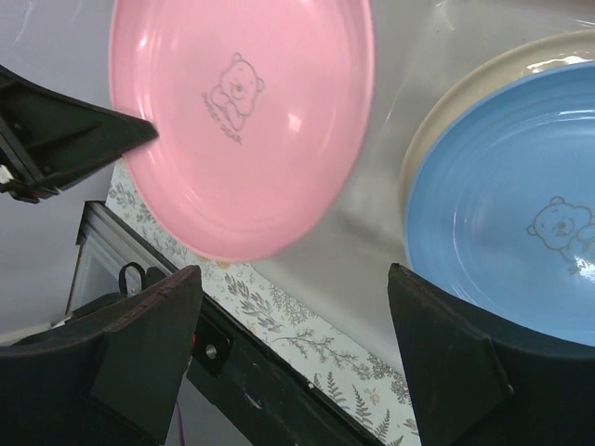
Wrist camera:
Is a cream plate visible? -> Yes
Find the light blue plate. Give the pixel, then the depth in centimetres. -> <521, 214>, 25 cm
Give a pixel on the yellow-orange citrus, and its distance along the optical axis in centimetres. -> Not in view
Need to know the nearer one: point <419, 417> or point <496, 125>. -> Point <419, 417>
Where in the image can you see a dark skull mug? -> Dark skull mug not found
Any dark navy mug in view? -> No
is there a pink plate here -> Yes
